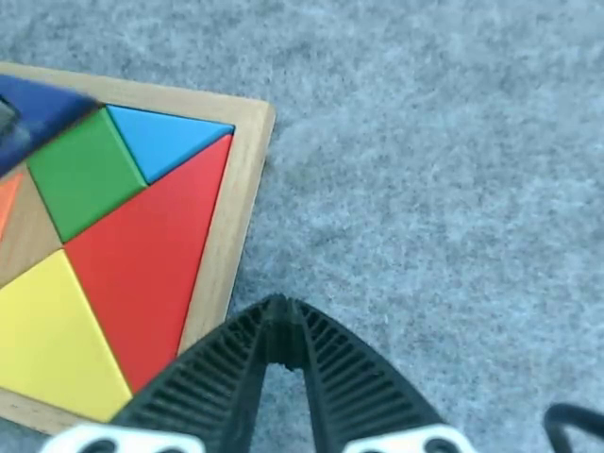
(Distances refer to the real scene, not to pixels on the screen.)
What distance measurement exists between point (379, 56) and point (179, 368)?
0.114 metres

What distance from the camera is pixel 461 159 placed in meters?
0.135

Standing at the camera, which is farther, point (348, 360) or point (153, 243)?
point (153, 243)

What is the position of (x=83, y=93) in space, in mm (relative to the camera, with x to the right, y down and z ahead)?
(-80, -47, 150)

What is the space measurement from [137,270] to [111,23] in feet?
0.321

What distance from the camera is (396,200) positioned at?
13.6 cm

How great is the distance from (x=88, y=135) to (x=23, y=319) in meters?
0.064

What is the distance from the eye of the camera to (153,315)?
133 millimetres

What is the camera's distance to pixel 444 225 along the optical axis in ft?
0.436

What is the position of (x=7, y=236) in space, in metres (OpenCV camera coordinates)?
(-0.104, 0.003, 0.145)

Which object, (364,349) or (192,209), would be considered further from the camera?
(192,209)

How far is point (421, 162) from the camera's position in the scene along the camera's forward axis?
5.38 inches

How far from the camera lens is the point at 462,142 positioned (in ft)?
0.444

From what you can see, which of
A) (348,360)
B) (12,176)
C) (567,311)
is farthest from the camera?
(12,176)

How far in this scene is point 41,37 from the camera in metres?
0.167

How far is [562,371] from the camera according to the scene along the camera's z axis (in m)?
0.122

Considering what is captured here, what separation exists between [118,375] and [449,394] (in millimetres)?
100

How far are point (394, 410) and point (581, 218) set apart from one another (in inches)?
3.43

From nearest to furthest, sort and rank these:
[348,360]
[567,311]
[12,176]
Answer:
[348,360] → [567,311] → [12,176]

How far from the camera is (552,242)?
0.419 ft

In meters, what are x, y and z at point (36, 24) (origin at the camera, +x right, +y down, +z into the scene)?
(-0.110, -0.081, 0.168)

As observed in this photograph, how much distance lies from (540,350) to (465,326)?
21 millimetres

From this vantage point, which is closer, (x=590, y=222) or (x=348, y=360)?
(x=348, y=360)
